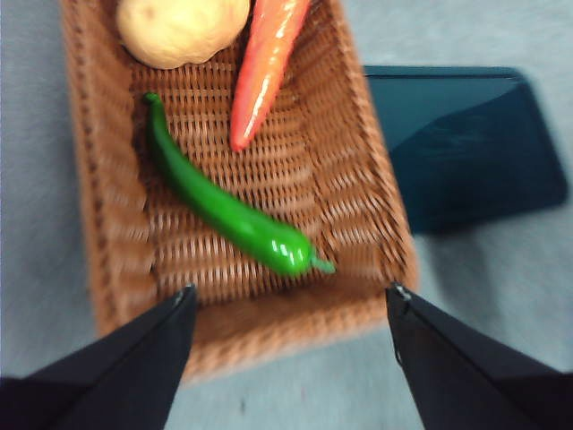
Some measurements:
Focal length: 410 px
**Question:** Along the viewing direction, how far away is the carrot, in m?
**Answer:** It's roughly 0.297 meters from the lens.

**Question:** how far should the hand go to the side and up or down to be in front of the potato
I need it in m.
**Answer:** Roughly 0.074 meters to the left and 0.092 meters up.

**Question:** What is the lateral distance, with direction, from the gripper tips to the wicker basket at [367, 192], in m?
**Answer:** Close to 0.053 meters to the right.

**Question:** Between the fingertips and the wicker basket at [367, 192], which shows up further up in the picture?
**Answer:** In the picture, the wicker basket at [367, 192] appears further up.

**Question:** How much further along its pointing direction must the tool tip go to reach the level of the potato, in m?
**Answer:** Around 0.182 meters forward.

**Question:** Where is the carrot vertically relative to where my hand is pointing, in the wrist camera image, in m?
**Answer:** You need 0.069 meters up.

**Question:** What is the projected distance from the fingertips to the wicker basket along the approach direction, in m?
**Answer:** That'd be 0.165 meters.

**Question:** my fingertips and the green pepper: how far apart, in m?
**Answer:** Looks like 0.139 meters.

